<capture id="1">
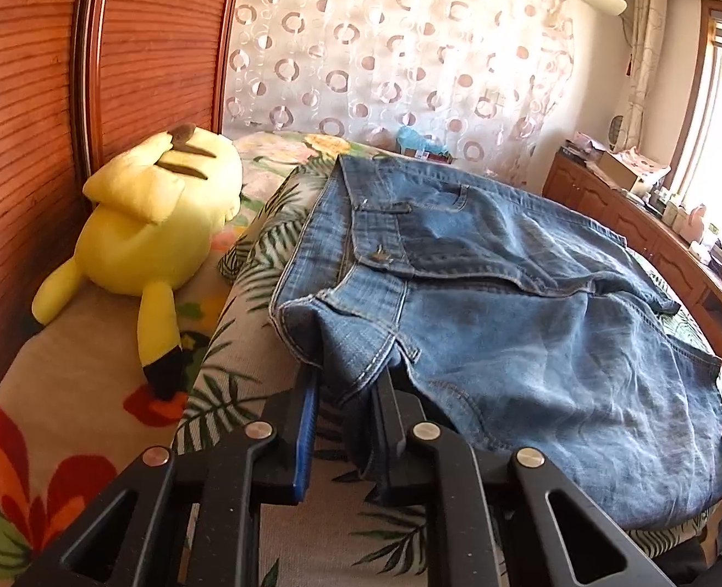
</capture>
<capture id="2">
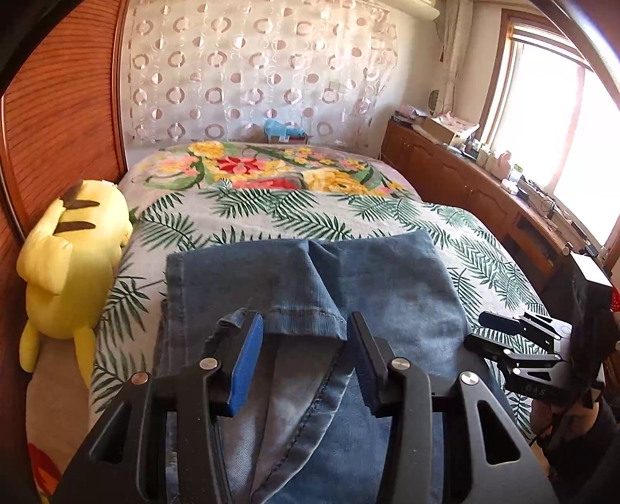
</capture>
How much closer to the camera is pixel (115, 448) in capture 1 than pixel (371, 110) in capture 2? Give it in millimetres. 1417 mm
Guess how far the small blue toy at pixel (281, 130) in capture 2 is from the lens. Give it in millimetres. Approx. 1664 mm
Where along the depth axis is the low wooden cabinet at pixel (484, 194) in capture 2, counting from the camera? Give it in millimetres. Approx. 1109 mm
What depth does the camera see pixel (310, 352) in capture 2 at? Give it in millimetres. Approx. 131 mm
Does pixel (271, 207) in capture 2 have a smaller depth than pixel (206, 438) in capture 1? No
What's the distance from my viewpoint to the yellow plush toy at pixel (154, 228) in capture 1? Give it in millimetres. Approx. 383 mm
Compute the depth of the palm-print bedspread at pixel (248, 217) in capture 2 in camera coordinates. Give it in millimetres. Approx. 297 mm
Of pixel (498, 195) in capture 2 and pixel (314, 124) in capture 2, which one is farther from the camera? Pixel (314, 124) in capture 2
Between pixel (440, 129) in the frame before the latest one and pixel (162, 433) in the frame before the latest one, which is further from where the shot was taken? Pixel (440, 129) in the frame before the latest one
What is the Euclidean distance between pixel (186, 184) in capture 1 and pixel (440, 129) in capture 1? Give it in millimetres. Approx. 1832 mm
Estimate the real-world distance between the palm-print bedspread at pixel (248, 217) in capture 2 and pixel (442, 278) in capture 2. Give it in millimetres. Approx. 233 mm
